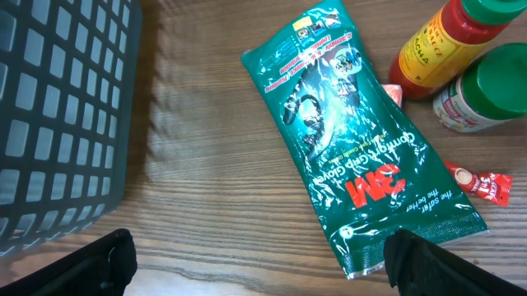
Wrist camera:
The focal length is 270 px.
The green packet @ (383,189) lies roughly 21.4 cm from the fingertips.
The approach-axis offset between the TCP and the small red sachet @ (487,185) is 16.8 cm.
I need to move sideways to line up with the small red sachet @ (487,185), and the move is 24.1 cm to the right.
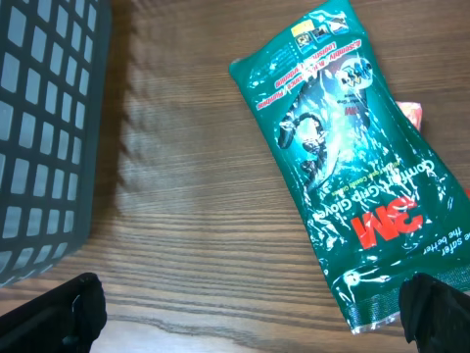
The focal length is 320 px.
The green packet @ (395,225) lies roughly 21.3 cm from the fingertips.
